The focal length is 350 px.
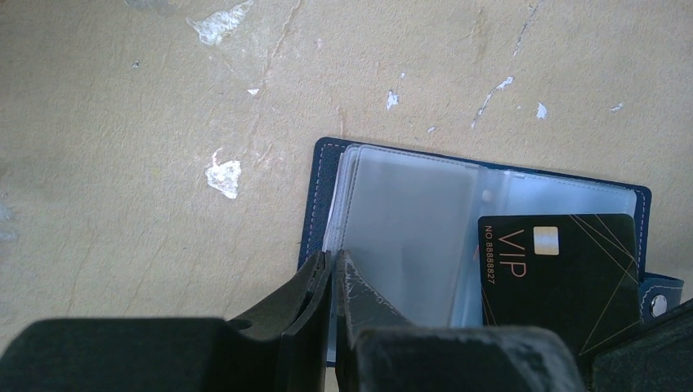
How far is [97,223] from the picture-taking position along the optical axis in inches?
6.32

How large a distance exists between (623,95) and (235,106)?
18.3 cm

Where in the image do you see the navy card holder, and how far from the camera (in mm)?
(320, 188), 160 mm

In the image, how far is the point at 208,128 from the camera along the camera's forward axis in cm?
16.1

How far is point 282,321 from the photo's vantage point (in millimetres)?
74

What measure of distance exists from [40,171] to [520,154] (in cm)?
22.3

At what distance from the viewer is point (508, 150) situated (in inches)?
6.48

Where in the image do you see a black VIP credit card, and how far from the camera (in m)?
(564, 269), 0.131 m

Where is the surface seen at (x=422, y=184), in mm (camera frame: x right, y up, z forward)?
(31, 6, 158)

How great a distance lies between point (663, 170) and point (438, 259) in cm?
11.9

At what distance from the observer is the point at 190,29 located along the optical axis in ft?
0.524

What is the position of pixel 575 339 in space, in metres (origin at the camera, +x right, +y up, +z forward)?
(0.083, -0.052, 0.128)

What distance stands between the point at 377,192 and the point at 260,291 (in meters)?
0.071

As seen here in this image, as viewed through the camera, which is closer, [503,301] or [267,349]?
[267,349]

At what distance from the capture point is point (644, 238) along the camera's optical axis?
16.5 cm

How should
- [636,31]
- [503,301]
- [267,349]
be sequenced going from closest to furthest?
1. [267,349]
2. [503,301]
3. [636,31]

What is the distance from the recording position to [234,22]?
160mm

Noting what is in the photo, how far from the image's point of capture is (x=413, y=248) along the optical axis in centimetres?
15.8

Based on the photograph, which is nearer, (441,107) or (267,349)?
(267,349)
